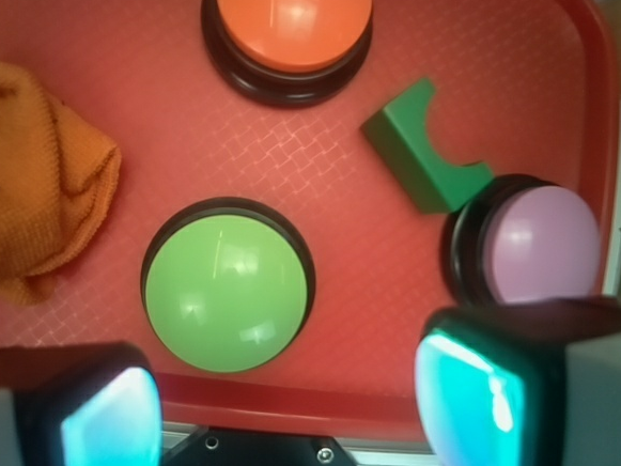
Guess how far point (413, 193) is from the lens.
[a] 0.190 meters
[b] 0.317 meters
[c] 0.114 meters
a
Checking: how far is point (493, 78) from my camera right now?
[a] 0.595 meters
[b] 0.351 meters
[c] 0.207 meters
c
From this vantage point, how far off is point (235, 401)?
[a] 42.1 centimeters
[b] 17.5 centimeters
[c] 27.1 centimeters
b
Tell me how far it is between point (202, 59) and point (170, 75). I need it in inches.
0.7 inches
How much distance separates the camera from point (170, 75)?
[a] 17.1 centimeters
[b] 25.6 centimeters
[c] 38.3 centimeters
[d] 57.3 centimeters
a
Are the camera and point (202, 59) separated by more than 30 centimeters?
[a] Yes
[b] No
b
